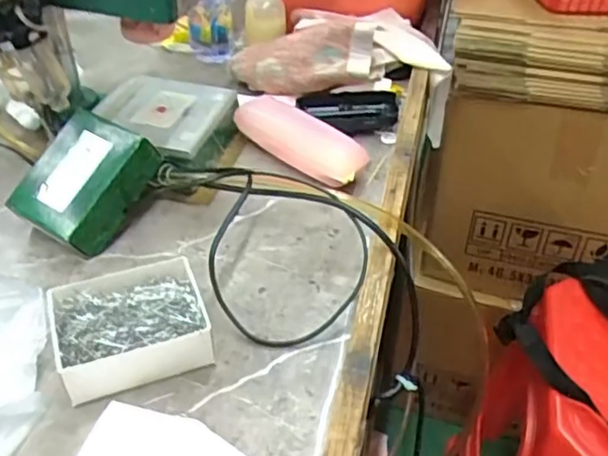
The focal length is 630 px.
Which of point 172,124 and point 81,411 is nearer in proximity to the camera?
point 81,411

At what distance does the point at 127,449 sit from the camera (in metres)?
0.40

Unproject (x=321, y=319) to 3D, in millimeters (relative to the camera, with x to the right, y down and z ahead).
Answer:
(14, 70, 486)

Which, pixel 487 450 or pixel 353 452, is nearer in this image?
pixel 353 452

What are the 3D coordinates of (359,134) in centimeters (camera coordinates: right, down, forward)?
(6.0, -10.1, 67.7)

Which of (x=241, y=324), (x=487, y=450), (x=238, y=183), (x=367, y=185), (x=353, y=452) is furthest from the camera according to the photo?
(x=487, y=450)

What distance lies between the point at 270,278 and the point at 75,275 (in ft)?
0.52

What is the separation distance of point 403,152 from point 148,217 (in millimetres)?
247

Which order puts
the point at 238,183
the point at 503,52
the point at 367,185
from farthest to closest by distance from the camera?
1. the point at 503,52
2. the point at 367,185
3. the point at 238,183

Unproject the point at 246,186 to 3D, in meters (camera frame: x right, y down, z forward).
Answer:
(-0.049, -0.035, 0.538)

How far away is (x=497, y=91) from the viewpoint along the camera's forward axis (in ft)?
2.35

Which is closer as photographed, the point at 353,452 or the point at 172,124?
the point at 353,452

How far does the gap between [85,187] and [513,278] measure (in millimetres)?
629

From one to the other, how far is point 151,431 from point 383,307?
0.594 feet

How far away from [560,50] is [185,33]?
0.46m

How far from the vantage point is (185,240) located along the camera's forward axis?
56.0cm

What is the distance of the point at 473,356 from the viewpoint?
101.2 cm

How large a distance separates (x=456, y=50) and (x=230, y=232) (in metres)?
0.36

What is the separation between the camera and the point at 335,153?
0.60m

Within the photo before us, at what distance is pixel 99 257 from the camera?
0.53 m

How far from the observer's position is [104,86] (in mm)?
875

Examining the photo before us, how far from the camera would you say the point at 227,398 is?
1.424 ft

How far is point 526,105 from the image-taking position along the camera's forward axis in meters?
0.72
